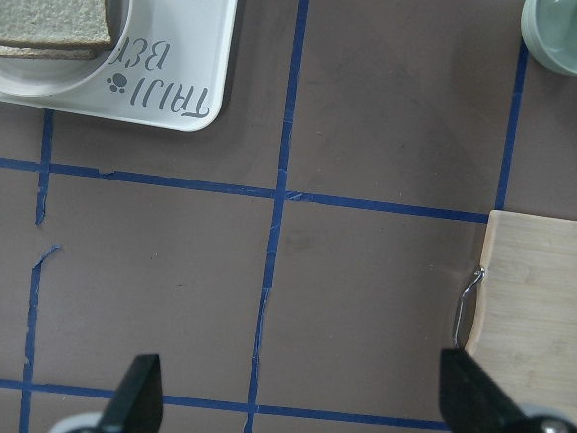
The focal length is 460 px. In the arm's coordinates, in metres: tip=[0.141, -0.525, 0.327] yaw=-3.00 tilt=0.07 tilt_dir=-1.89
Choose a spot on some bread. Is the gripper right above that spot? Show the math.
Bread: pixel (42, 3)
Where the gripper would land: (267, 240)
Offset right in the image: about -0.203 m
Offset up in the image: about 0.230 m
Image right, in the arm's axes = (cos(yaw), sin(yaw)) = (cos(-3.00), sin(-3.00)) = (-0.990, -0.141)
Image up, in the arm's axes = (-sin(yaw), cos(yaw)) = (0.141, -0.990)
Move = offset right * image right + offset up * image up = -0.203 * (-0.990, -0.141) + 0.230 * (0.141, -0.990) = (0.233, -0.199) m
Goal = tip + move = (0.141, -0.525) + (0.233, -0.199) = (0.374, -0.724) m
Distance to move = sqrt(0.233^2 + (-0.199)^2) = 0.306 m
Lined up (within 0.02 m)? 0.306 >= 0.02, so no
